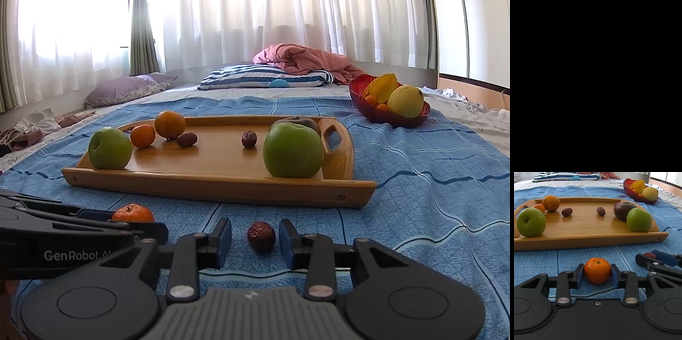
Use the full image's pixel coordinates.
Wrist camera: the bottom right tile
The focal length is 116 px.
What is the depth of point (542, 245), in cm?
18.3
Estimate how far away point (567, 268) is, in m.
0.163
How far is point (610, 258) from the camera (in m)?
0.192
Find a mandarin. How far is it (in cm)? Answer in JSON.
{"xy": [597, 270], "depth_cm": 13.1}
